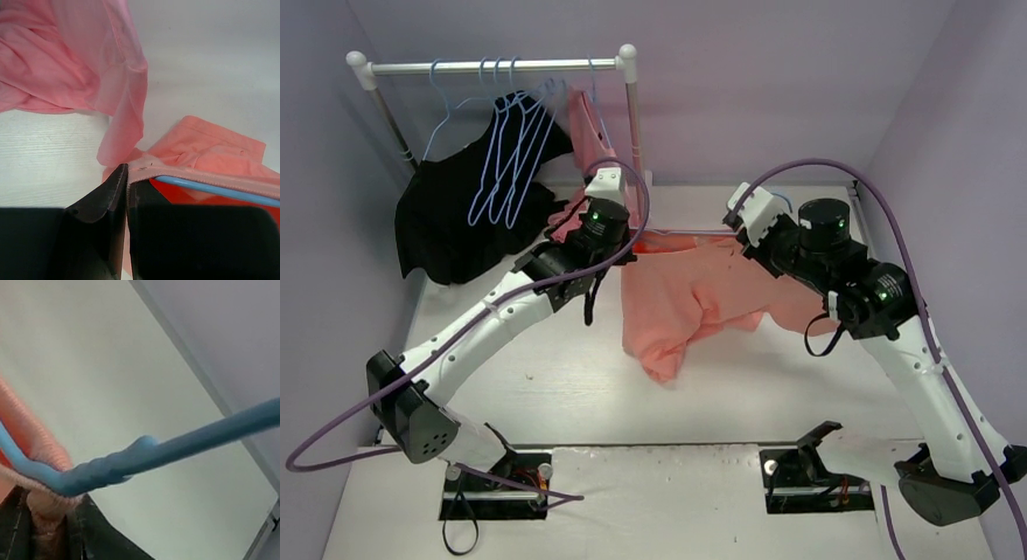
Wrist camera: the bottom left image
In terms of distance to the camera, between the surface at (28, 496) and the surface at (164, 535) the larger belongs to the surface at (164, 535).
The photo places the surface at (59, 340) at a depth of 0.592 m.
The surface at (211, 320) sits 0.705 m from the camera.
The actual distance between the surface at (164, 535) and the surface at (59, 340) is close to 0.277 m.
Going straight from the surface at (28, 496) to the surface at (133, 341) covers 0.565 m.
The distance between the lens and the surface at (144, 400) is 0.661 m.
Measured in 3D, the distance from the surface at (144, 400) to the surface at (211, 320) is 0.150 m.
